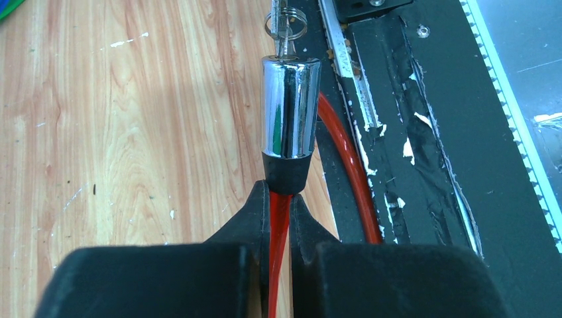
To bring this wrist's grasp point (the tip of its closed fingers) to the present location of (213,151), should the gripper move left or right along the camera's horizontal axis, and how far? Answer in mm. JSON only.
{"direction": "left", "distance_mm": 64}

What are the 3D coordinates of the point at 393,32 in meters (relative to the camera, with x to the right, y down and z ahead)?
(0.096, -0.115, 0.252)

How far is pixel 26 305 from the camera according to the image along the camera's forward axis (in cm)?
25.2

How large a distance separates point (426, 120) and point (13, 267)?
39.0 centimetres

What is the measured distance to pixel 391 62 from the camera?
25.0 cm

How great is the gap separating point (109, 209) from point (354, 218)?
219 mm

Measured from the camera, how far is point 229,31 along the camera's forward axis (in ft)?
0.915

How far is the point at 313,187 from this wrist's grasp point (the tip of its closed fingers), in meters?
0.090

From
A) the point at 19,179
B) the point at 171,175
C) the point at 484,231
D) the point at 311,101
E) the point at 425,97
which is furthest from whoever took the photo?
the point at 19,179

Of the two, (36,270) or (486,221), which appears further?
(36,270)

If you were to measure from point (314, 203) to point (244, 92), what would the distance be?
119mm

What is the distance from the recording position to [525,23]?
23.6cm

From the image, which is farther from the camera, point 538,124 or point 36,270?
point 36,270

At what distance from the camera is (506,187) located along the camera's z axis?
0.699ft

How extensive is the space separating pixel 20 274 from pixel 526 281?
0.417 m

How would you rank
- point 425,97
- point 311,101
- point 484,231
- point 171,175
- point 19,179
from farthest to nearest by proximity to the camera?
point 19,179
point 171,175
point 425,97
point 484,231
point 311,101

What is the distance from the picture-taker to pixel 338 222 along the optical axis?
0.761 ft

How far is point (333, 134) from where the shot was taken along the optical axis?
0.243 m

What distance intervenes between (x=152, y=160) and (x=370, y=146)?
0.195m

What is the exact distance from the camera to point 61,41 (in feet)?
1.009

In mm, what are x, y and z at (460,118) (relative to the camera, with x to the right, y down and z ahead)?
(140, -35, 228)

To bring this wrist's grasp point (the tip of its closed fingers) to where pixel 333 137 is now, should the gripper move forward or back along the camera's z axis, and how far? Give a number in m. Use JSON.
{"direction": "forward", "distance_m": 0.095}

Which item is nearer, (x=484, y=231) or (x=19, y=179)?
(x=484, y=231)

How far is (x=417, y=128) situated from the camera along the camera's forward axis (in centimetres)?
23.3

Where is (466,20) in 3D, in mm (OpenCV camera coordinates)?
(156, -122, 244)

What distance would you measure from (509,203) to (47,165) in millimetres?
408

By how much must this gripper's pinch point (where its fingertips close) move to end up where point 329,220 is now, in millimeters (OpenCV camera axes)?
(36, 29, 81)
